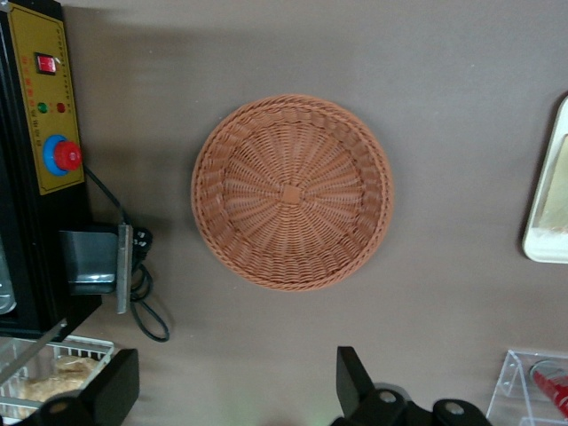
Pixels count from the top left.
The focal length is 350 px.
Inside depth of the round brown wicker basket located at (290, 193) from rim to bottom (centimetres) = 4.5
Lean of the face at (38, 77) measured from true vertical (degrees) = 1
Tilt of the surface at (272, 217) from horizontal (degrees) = 1
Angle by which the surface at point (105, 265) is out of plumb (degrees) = 80
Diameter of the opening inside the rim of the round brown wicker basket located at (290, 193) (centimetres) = 27.3
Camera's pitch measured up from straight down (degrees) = 17
